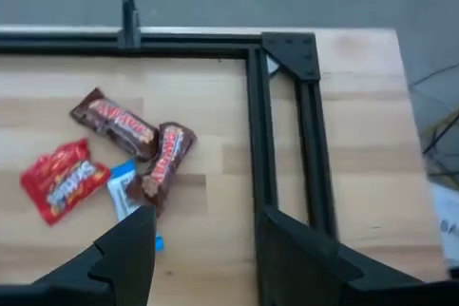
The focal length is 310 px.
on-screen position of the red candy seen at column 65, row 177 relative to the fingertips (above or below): above
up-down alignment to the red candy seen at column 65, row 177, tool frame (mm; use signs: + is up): -59
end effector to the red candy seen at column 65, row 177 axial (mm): 188
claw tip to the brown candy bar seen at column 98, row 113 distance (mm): 244
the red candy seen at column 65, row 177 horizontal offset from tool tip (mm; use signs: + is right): -130
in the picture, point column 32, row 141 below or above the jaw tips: above
